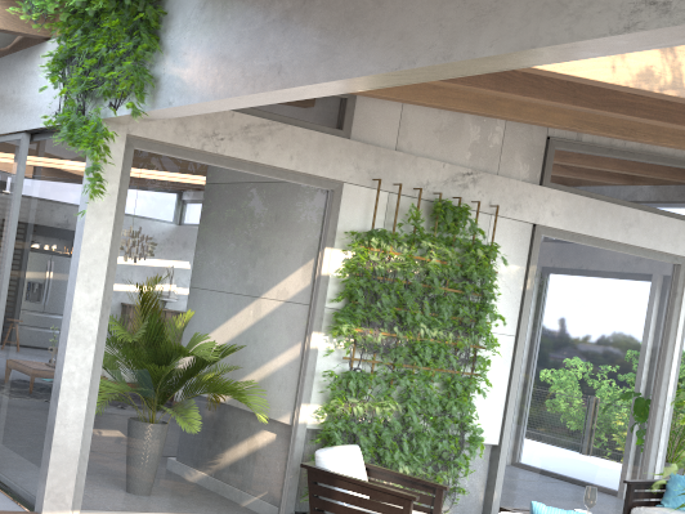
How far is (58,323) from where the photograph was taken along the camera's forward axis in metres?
8.02

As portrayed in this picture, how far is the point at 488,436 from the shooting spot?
32.0 ft

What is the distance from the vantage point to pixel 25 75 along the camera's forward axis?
360 inches

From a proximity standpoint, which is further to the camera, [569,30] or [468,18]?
[468,18]

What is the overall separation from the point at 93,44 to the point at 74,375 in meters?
2.21

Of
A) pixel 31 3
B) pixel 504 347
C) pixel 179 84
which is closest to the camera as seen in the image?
pixel 179 84

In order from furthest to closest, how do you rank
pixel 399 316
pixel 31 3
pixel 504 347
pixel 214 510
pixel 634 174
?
pixel 634 174
pixel 504 347
pixel 399 316
pixel 214 510
pixel 31 3

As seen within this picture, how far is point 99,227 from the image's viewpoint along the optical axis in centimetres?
767

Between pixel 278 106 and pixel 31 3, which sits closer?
pixel 31 3

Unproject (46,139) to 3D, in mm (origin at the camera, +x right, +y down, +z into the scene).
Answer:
(-2292, -911, 8777)

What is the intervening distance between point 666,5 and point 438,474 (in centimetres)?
596

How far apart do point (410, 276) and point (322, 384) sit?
3.54ft

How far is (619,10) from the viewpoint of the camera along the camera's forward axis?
12.7 ft

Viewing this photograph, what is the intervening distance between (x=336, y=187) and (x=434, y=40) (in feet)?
13.4

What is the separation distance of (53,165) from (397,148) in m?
2.66

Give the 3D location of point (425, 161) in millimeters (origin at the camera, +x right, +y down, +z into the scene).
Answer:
(650, -750, 9189)

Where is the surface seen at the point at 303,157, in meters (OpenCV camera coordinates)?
(-0.30, -0.73, 8.55)

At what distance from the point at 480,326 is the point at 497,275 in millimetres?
452

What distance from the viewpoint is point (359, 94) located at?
8325 millimetres

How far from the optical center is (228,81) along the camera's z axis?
6145mm

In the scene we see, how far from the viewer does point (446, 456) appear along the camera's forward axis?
9.15 metres

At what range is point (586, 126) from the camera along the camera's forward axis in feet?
31.0

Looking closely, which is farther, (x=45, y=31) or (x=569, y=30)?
(x=45, y=31)
